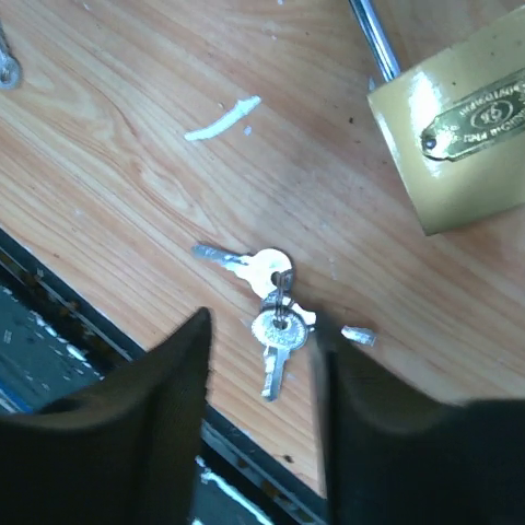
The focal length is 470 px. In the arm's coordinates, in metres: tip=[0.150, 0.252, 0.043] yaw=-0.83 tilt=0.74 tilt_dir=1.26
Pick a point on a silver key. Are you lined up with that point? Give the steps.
Silver key: at (261, 267)
Going straight down, the gripper lands at: (297, 296)
Error right in the image ≈ -0.014 m
Error up in the image ≈ 0.010 m
Image right, in the arm's axes = (cos(yaw), sin(yaw)) = (cos(-0.83), sin(-0.83)) = (0.675, -0.738)
Image up, in the arm's axes = (-sin(yaw), cos(yaw)) = (0.738, 0.675)
Move = error right × image right + error up × image up = -0.014 × (0.675, -0.738) + 0.010 × (0.738, 0.675) = (-0.002, 0.017) m
New position = tip + move = (0.150, 0.252) + (-0.002, 0.017) = (0.148, 0.269) m
Distance to move = √((-0.002)² + 0.017²) = 0.017 m
Lined up (within 0.02 m)? 0.017 < 0.02, so yes
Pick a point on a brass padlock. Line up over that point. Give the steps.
Brass padlock: at (506, 117)
Going straight down, the gripper lands at: (297, 296)
Error right in the image ≈ 0.064 m
Error up in the image ≈ 0.062 m
Image right, in the arm's axes = (cos(yaw), sin(yaw)) = (cos(-0.83), sin(-0.83)) = (0.675, -0.738)
Image up, in the arm's axes = (-sin(yaw), cos(yaw)) = (0.738, 0.675)
Move = error right × image right + error up × image up = 0.064 × (0.675, -0.738) + 0.062 × (0.738, 0.675) = (0.089, -0.005) m
New position = tip + move = (0.150, 0.252) + (0.089, -0.005) = (0.239, 0.247) m
Distance to move = √(0.089² + (-0.005)²) = 0.089 m
Lined up already (within 0.02 m)? 0.089 ≥ 0.02, so no
